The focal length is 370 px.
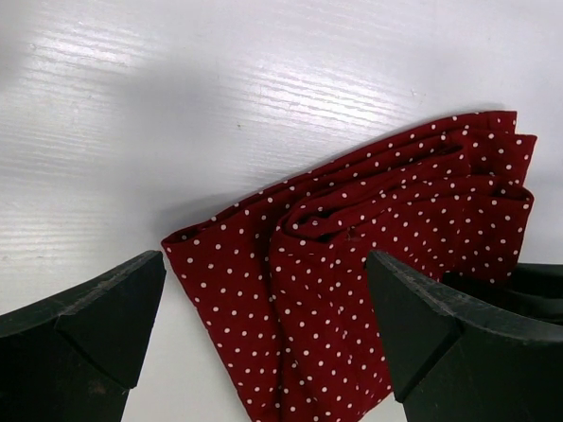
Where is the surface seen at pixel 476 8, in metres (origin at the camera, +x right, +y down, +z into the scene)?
(0.127, -0.132, 0.241)

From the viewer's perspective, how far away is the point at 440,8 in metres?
0.233

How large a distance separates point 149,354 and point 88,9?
19.9 centimetres

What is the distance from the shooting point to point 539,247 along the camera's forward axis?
1.088ft

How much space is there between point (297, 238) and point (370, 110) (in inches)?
3.78

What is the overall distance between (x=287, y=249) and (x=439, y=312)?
0.138m

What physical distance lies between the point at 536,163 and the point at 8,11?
1.180ft

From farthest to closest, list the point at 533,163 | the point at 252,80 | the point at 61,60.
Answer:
the point at 533,163
the point at 252,80
the point at 61,60

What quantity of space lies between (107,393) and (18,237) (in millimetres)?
135

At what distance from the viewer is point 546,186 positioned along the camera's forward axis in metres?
0.312

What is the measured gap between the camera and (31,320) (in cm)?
7.9

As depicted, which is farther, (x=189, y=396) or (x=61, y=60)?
(x=189, y=396)

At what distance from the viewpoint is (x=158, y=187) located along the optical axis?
209 millimetres

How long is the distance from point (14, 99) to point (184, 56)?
3.31 inches

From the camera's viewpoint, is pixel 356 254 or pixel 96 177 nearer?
pixel 96 177

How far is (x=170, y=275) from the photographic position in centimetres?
22.7

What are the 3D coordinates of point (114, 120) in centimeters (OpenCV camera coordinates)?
(-8.7, -4.7, 19.2)

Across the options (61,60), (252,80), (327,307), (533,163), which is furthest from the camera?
(533,163)

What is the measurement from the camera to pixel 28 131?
0.593 feet

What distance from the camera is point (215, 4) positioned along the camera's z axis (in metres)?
0.192

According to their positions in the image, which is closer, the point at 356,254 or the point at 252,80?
the point at 252,80

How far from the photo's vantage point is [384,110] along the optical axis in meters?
0.241

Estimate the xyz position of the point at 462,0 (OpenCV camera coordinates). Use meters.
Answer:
(0.115, -0.134, 0.237)
